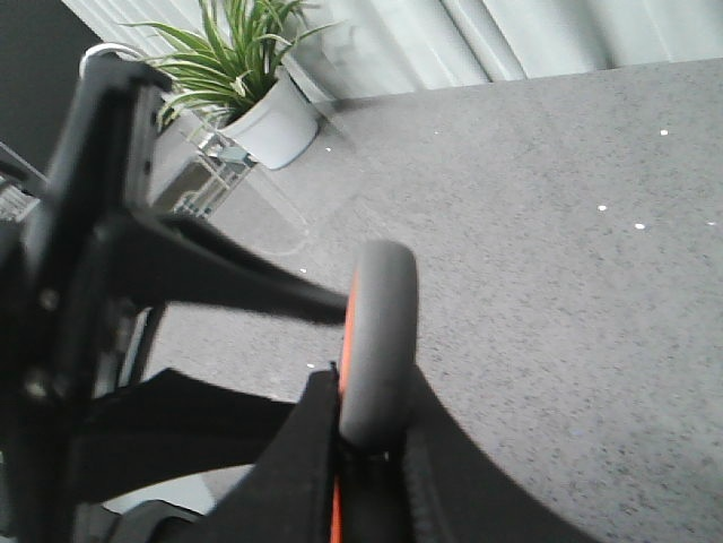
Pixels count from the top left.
Can you tell how far the spot at pixel 250,109 is from the camera? A rough figure will do.
Answer:
About 1050 mm.
Which object has the greater depth, the spot at pixel 507,170 or the spot at pixel 295,43?
Answer:
The spot at pixel 295,43.
Can you tell me whether the spot at pixel 671,69 or the spot at pixel 506,117 is closer to the camera?
Answer:
The spot at pixel 671,69.
What's the depth to the spot at pixel 609,265? A rough figure will do.
Answer:
About 452 mm.
how far is the spot at pixel 507,170 from the spot at pixel 295,43 in real life
A rough figure will do.
Answer:
About 585 mm.
I want to know how far the spot at pixel 277,212 is from the camera. A rough figure will do.
Answer:
About 987 mm.
how far is the spot at pixel 671,69 from the spot at pixel 250,109 in real life
A rough figure will do.
Answer:
About 722 mm.
